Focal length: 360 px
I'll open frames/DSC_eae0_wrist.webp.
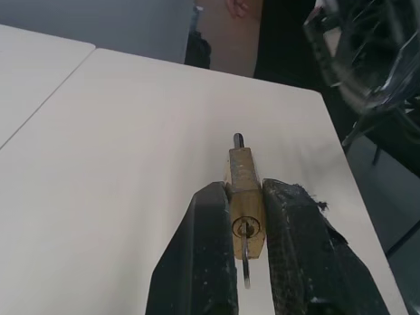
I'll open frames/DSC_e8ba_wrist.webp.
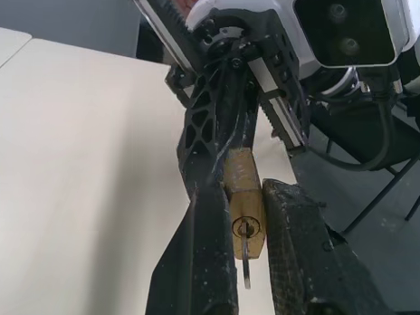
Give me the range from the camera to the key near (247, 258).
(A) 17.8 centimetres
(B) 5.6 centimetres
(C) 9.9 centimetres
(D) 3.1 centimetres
C
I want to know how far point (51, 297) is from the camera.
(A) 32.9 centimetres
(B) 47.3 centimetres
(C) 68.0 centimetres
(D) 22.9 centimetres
D
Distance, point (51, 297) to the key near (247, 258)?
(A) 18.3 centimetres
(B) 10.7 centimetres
A
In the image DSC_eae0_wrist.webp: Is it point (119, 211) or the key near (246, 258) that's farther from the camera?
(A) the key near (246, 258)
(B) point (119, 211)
B
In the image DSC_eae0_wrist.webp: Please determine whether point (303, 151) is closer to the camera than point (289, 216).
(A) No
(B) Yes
A
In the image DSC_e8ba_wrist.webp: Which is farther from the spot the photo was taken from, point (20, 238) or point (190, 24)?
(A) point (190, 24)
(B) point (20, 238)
B
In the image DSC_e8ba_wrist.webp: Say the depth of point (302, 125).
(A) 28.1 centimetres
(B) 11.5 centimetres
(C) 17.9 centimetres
C
